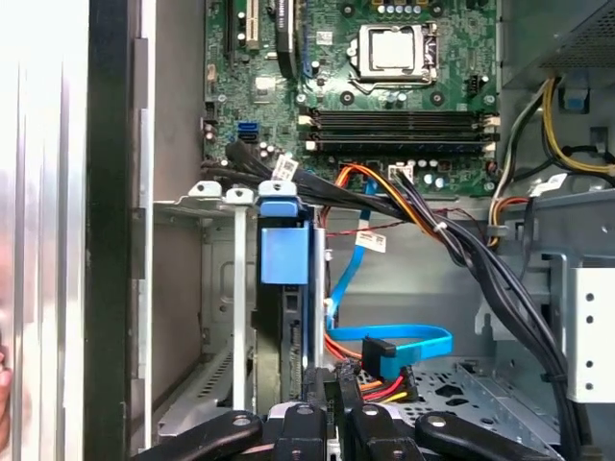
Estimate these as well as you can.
the point at (339,137) observed depth	304 millimeters.
the point at (569,417) observed depth	190 millimeters.
the point at (359,54) observed depth	313 millimeters.
the point at (475,272) observed depth	242 millimeters.
the point at (37,391) observed depth	343 millimeters.
the point at (516,46) observed depth	302 millimeters.
distance from camera to the point at (72,198)	342 millimeters.
